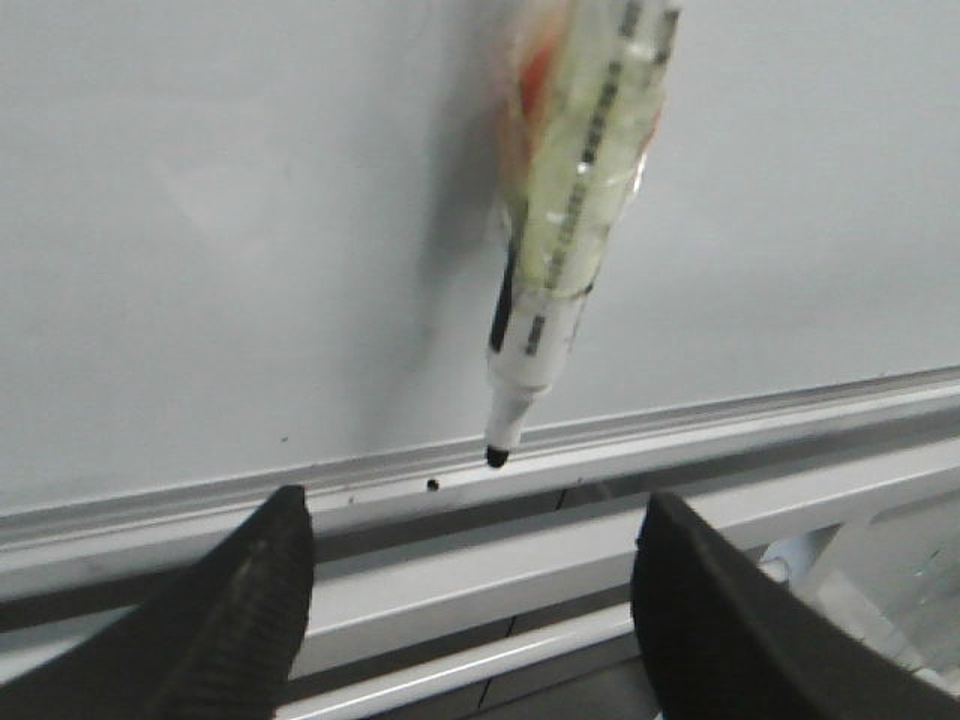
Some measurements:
Input: How much higher or lower than the tool line is the marker, as seen by the wrist camera? Answer in a sentence.
Output: In the wrist camera image, the vertical offset of the marker from the gripper's pointing line is 6.5 centimeters up.
Input: The marker, left or right of the fingertips, and how much? Answer in a sentence.
Output: The TCP must translate sideways to align with the marker, by 1.5 centimeters right.
